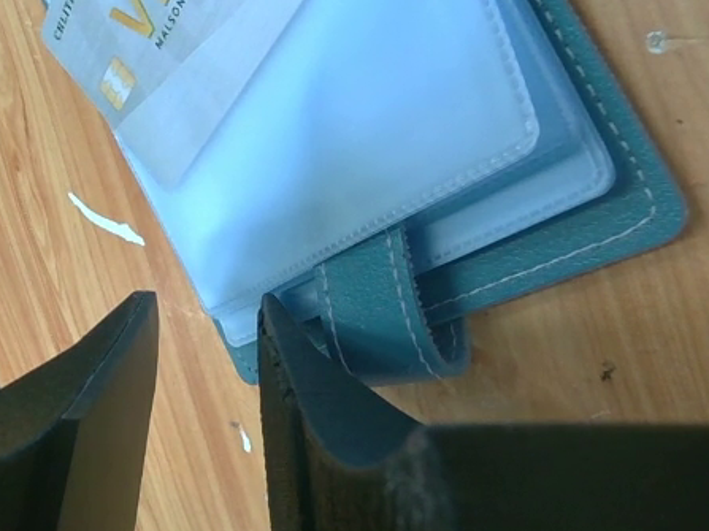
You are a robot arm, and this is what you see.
[INFO] camera range to the spot at (214, 32): 5.0 inches
[INFO] closer one (the spot at (478, 37), the spot at (222, 530)): the spot at (478, 37)
[INFO] the spot at (30, 376) observed depth: 3.6 inches
[INFO] the spot at (313, 254) camera range: 5.0 inches
[INFO] the spot at (213, 192) observed depth: 5.4 inches
